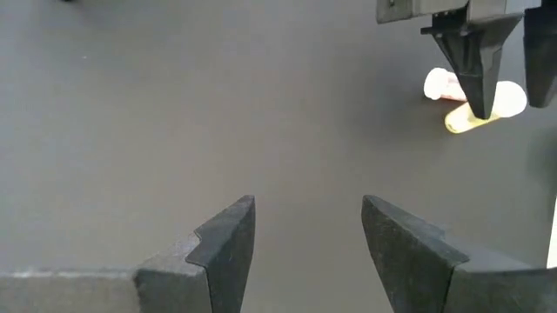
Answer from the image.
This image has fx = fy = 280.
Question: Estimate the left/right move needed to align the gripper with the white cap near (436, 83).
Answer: Right by 13.3 cm.

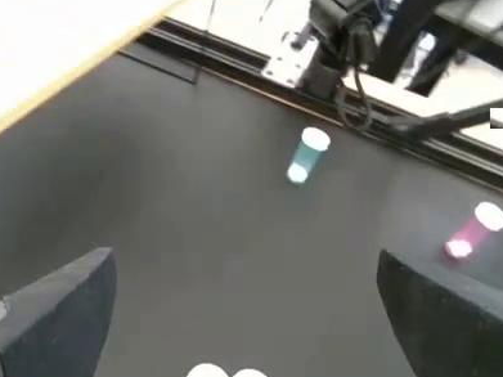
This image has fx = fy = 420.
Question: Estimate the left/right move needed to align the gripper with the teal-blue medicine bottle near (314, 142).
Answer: Right by 10.4 cm.

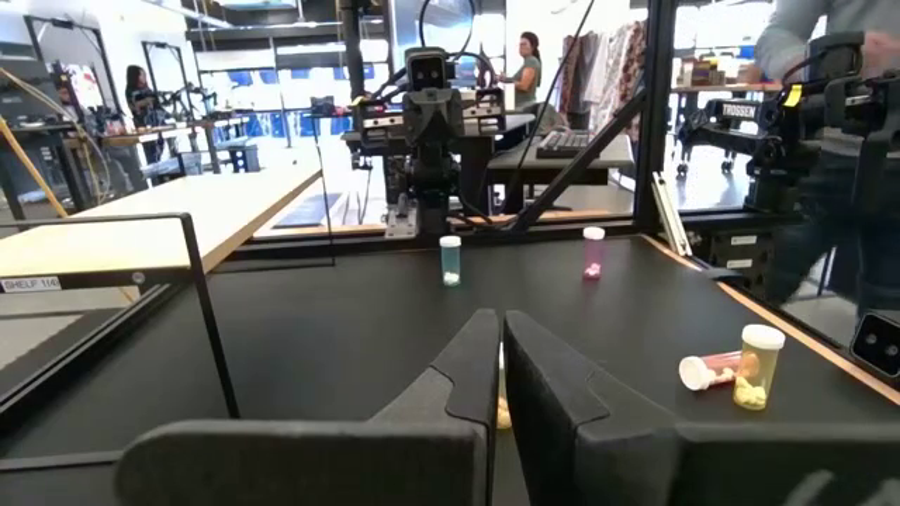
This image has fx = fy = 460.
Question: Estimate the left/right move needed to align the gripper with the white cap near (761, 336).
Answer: Right by 22.0 cm.

